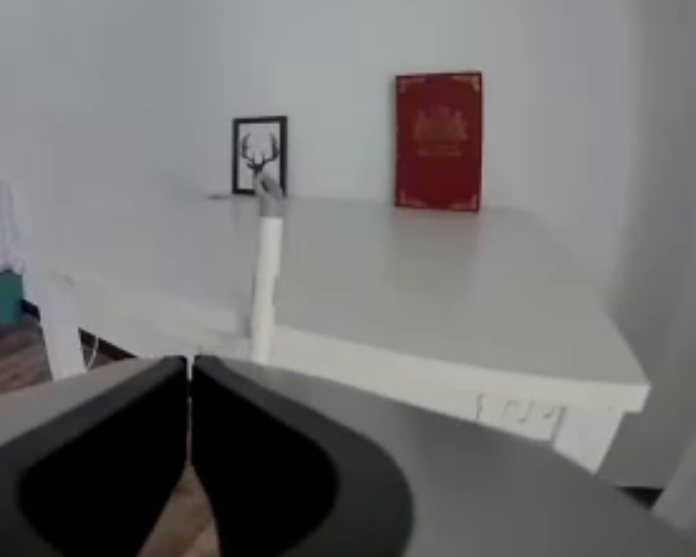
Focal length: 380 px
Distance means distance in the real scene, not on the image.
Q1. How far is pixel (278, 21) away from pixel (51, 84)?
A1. 974 mm

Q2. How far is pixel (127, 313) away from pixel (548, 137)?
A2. 800 mm

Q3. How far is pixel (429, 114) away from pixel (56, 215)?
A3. 1403 mm

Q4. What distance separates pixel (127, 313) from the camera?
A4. 422 mm

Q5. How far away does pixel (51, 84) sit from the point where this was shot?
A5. 990 mm

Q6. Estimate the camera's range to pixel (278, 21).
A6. 759 mm

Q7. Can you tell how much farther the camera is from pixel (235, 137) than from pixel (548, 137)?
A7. 157 mm

